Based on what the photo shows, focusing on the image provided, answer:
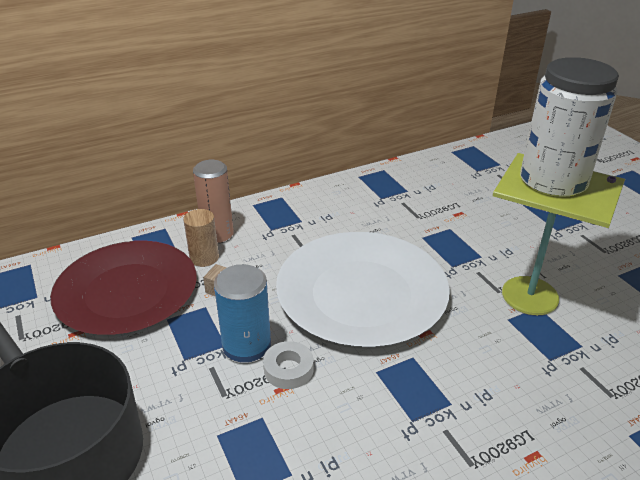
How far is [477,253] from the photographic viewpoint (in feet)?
3.350

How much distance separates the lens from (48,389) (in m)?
0.761

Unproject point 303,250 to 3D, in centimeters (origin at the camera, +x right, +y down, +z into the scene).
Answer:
(-2.6, 1.7, 99.4)

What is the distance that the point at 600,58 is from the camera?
305.5 cm

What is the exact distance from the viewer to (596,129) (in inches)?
28.98

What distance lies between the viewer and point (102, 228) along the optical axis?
4.531 ft

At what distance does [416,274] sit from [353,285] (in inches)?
3.91

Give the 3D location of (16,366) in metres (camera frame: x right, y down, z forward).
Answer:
(-0.347, 0.145, 0.717)

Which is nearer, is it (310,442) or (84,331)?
(310,442)

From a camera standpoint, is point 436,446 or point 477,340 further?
point 477,340

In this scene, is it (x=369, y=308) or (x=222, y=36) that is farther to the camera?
(x=222, y=36)

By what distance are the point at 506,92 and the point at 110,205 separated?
2078mm

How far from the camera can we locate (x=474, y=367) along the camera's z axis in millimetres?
828

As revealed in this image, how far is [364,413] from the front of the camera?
76.9 centimetres

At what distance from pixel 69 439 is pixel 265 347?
25.8 centimetres

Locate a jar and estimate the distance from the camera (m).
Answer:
(568, 125), 0.733 m

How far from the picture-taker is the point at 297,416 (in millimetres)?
766

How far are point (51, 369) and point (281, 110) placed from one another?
843 mm
